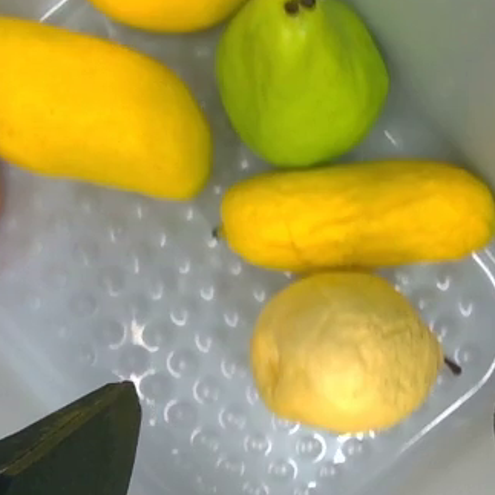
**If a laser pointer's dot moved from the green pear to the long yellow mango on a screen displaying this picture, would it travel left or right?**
left

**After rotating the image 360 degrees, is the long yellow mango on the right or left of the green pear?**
left

